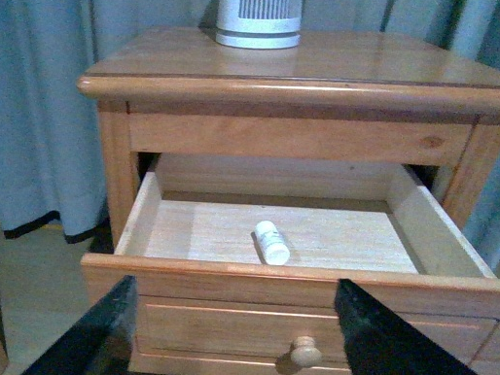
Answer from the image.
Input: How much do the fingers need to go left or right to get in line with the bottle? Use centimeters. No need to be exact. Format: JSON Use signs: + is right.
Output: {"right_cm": 7}
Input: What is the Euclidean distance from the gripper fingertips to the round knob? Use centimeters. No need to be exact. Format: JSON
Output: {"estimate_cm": 24}
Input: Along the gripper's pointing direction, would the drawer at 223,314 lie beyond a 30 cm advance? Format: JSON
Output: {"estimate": false}
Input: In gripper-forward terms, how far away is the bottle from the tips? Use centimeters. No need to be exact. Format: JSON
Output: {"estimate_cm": 27}
